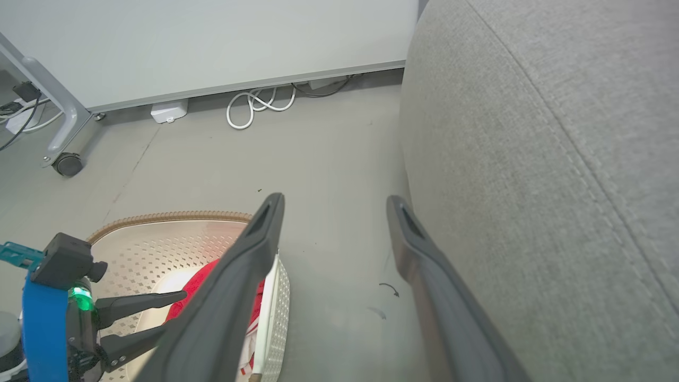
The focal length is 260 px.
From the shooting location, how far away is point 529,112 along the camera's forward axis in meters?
0.144

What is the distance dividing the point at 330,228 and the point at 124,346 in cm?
32.3

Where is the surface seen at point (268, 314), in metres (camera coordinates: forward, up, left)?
(0.245, -0.119, 0.066)

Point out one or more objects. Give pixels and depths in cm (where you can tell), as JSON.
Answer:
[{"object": "caster", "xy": [68, 164], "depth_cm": 64.3}, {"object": "pale grey wheeled partition panel", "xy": [212, 42], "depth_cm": 58.5}, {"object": "coiled white cable", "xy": [254, 103]}, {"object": "seat", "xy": [530, 132], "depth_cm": 14.0}, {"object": "white adapter", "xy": [168, 112], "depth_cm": 73.2}, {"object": "basket", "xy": [170, 217], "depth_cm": 34.6}]

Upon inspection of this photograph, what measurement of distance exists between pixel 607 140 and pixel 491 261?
0.267 feet

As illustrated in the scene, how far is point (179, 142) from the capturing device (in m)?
0.684

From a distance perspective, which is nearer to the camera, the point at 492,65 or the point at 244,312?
the point at 244,312

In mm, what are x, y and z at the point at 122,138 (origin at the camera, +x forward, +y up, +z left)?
(726, 146, 617)

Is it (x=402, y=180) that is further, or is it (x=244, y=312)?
(x=402, y=180)

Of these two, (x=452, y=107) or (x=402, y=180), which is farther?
(x=402, y=180)

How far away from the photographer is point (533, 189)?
0.130 m

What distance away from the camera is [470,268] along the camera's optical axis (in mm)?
171

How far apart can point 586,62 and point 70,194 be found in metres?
0.950

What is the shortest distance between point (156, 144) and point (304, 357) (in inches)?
25.93

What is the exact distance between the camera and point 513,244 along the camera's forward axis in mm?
134

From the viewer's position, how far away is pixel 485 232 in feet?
0.511

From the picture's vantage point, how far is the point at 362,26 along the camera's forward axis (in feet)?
1.872

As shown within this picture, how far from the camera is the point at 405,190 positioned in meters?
0.512
